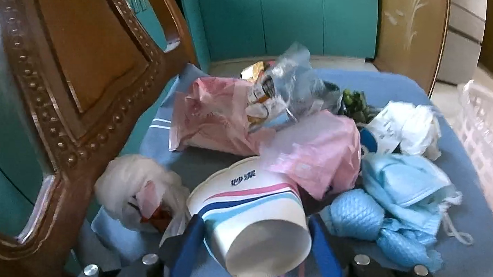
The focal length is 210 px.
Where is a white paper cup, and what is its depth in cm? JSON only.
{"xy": [251, 210], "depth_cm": 10.8}
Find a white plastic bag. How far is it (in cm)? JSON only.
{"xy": [134, 185], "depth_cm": 14.1}
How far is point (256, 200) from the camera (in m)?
0.115
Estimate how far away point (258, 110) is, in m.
0.174
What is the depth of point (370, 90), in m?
0.272
